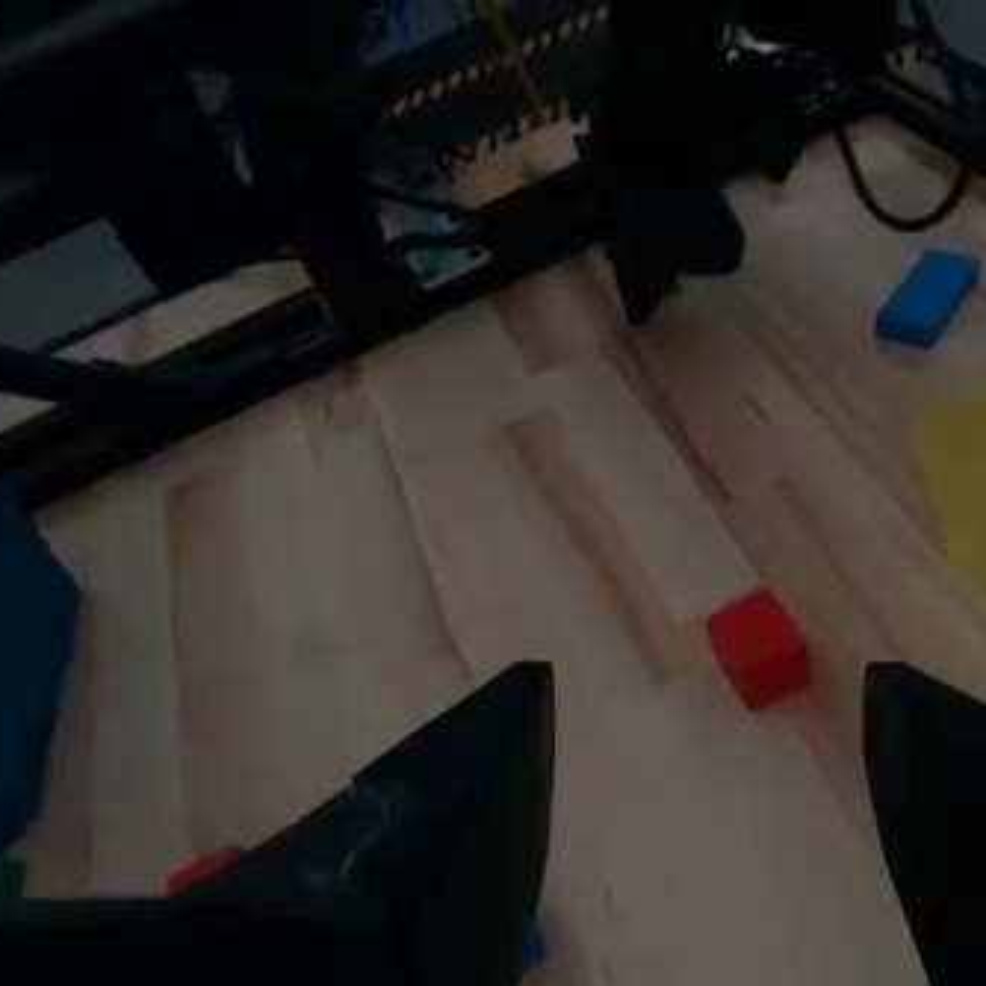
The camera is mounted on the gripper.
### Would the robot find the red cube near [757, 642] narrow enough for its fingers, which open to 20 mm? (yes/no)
No

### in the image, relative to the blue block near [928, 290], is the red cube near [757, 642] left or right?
Left

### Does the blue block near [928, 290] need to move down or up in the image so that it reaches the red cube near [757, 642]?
Down

